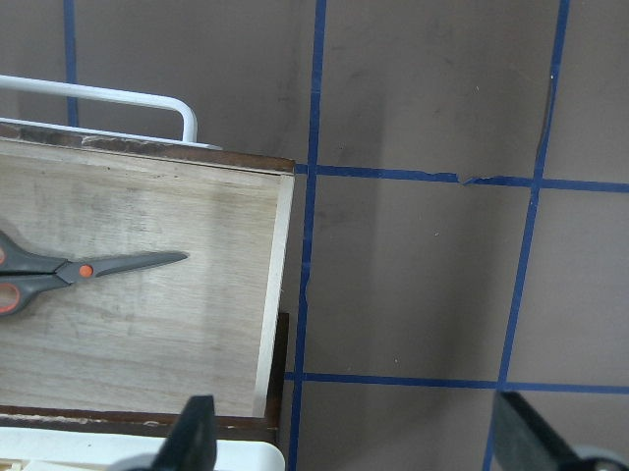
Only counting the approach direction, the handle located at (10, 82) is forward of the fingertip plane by 17 centimeters.
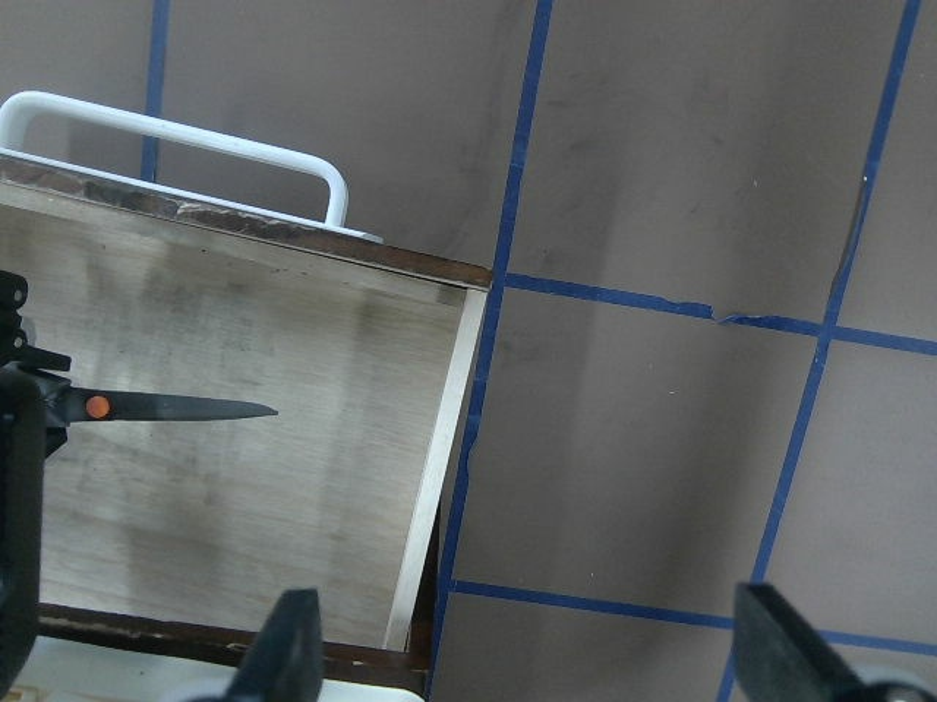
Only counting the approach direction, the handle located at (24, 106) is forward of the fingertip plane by 17 centimeters.
